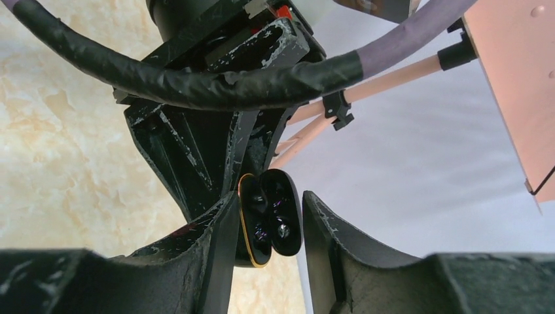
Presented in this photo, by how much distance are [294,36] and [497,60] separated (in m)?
0.23

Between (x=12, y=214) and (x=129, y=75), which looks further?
(x=12, y=214)

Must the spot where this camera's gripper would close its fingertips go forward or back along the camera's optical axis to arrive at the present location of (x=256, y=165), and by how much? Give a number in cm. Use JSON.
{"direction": "forward", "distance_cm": 2.6}

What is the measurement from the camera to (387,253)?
7.3 centimetres

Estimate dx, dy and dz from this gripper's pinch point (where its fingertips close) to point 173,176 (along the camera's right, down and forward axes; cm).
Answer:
(-5.4, -1.1, 0.7)

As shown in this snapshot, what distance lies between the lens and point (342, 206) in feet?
2.07

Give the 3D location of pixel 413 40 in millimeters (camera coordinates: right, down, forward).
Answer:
(35, -31, 72)

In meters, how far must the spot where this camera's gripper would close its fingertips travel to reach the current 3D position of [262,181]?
0.02

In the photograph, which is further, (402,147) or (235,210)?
(402,147)

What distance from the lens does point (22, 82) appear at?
343 millimetres

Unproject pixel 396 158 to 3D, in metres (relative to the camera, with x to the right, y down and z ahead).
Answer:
(0.235, -0.001, 0.561)

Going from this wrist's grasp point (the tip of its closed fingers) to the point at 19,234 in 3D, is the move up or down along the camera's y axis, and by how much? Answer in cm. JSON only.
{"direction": "down", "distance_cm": 6.3}

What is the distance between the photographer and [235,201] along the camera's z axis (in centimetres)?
12.8

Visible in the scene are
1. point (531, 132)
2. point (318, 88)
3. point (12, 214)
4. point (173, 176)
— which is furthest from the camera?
point (12, 214)

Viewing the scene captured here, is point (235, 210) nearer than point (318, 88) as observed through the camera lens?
No

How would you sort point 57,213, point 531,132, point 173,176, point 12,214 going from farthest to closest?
1. point 57,213
2. point 12,214
3. point 531,132
4. point 173,176

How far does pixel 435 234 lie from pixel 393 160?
0.16m

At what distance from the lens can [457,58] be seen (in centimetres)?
30.5

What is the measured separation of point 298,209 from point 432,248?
0.47m

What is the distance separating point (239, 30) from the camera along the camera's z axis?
0.423 ft

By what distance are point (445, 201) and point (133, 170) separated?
0.53m

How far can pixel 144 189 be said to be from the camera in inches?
17.04

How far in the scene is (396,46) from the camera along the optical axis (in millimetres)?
72

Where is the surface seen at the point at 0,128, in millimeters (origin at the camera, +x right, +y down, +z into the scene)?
(-315, -35, 318)

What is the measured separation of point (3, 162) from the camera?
0.31 meters

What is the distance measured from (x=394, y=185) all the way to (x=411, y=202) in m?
0.04

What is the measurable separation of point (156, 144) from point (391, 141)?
0.51 meters
